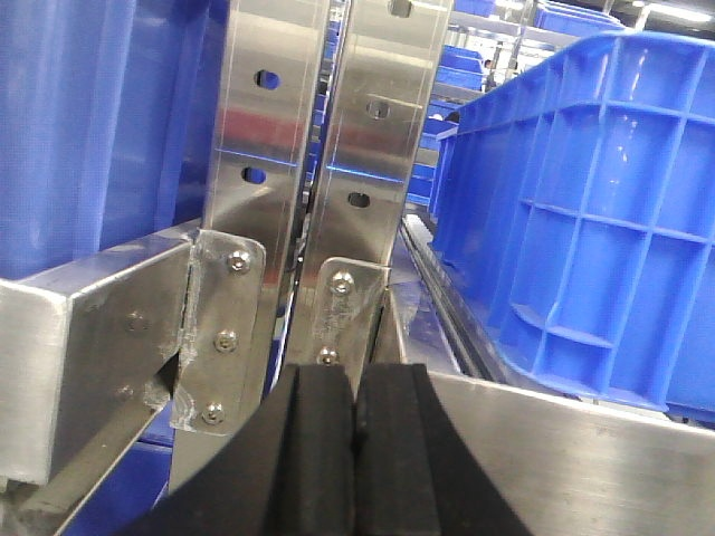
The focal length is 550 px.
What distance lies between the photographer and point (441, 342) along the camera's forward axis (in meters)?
0.24

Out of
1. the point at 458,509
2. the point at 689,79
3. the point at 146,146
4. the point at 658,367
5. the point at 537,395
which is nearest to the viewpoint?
the point at 458,509

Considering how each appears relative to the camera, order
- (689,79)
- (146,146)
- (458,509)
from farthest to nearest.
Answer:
(146,146), (689,79), (458,509)

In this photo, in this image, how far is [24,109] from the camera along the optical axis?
7.83 inches

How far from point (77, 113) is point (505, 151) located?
0.27 meters

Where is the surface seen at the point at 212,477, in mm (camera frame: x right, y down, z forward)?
(-19, 32, 76)

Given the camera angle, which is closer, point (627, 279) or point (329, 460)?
point (329, 460)

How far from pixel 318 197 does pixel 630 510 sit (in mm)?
194

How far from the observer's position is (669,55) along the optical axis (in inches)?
9.24

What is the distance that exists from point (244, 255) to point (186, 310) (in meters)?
0.05

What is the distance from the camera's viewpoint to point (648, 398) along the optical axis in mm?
264

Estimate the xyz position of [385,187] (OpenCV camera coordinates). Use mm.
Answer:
(20, -30, 300)

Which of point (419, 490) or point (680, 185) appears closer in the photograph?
point (419, 490)

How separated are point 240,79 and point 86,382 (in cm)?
15.5

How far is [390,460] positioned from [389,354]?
0.19m

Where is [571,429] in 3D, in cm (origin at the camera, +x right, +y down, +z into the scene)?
(7.6, 6.4, 19.3)

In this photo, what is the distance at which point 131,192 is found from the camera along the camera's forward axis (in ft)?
0.90

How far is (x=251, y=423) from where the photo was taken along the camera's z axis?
9.2 cm

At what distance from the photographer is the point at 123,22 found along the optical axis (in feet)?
0.73

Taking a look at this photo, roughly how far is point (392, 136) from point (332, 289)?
92mm

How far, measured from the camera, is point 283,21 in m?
0.27

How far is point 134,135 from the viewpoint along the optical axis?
10.42 inches

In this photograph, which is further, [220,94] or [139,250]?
[220,94]
